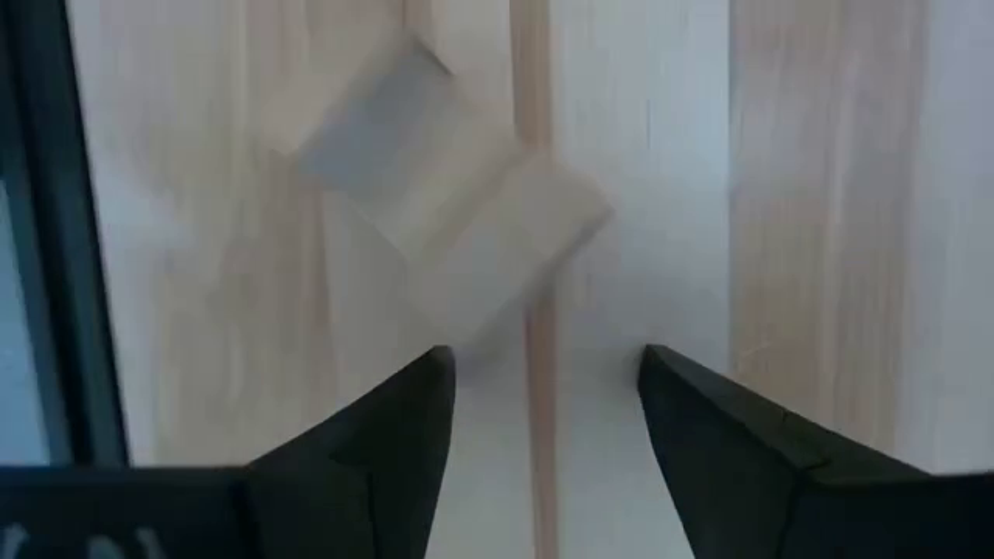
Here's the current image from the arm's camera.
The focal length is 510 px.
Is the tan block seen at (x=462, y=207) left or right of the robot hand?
Left

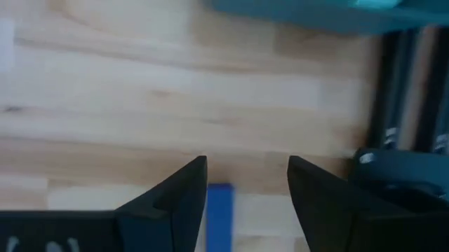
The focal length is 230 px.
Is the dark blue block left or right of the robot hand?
Left

